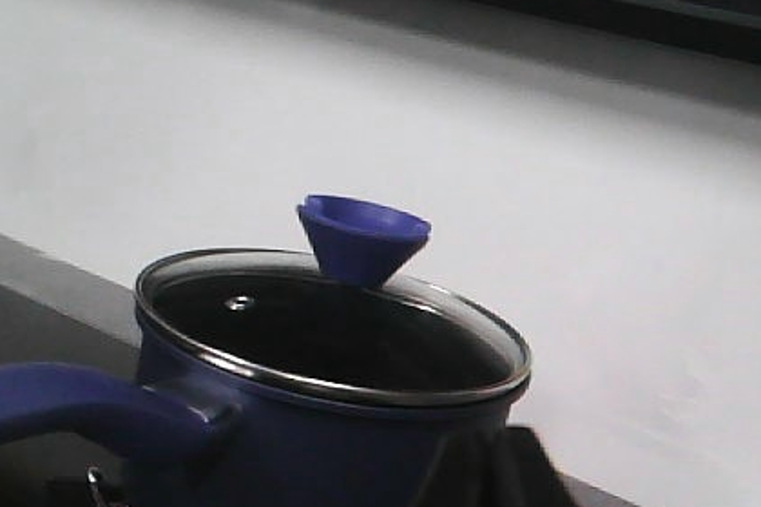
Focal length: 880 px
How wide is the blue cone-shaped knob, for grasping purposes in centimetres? My estimate is 5.0 centimeters.
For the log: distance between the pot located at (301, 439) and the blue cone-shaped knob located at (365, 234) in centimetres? Best guess: 9.3 centimeters.
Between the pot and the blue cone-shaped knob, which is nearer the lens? That's the pot.
